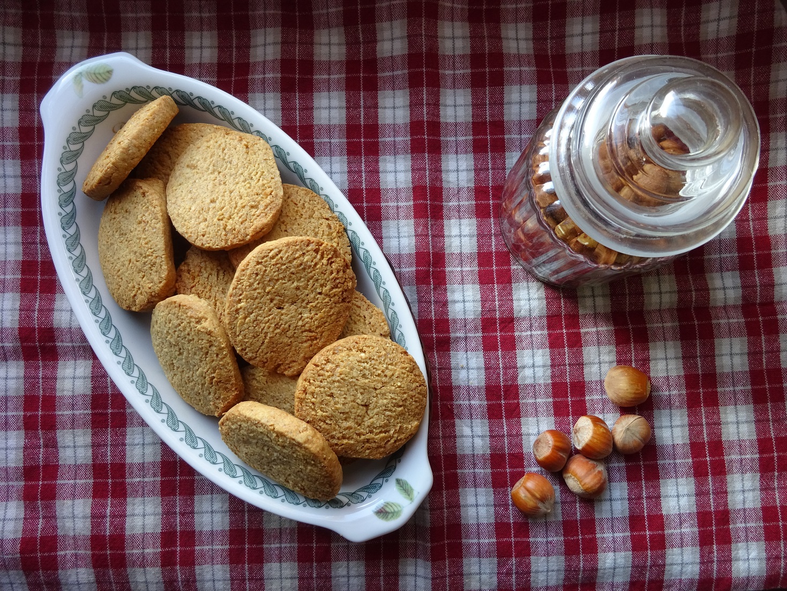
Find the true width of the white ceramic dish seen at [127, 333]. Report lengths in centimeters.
11.4 centimeters.
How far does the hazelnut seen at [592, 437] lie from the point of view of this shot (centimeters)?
37.5 centimeters.
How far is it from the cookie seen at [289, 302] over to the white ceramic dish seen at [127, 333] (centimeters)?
6.8 centimeters.
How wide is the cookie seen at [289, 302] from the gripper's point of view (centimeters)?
5.4 centimeters.
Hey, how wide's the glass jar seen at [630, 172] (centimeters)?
7.1 centimeters.
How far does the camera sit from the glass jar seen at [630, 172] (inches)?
12.2 inches.
